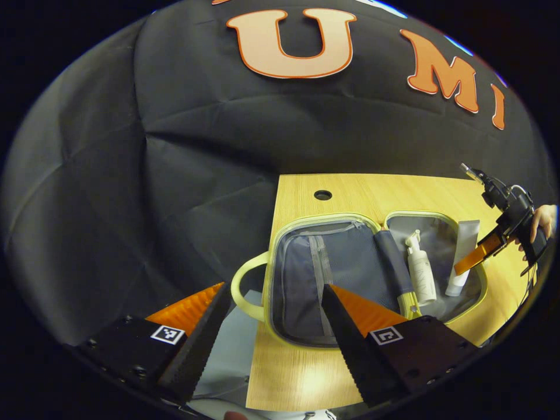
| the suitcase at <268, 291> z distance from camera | 27.5 centimeters. |
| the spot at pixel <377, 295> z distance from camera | 26.6 centimeters. |
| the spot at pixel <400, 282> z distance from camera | 25.3 centimeters. |
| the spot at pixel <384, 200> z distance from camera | 55.9 centimeters. |
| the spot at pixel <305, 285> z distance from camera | 30.7 centimeters. |
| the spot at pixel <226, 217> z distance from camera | 72.0 centimeters. |
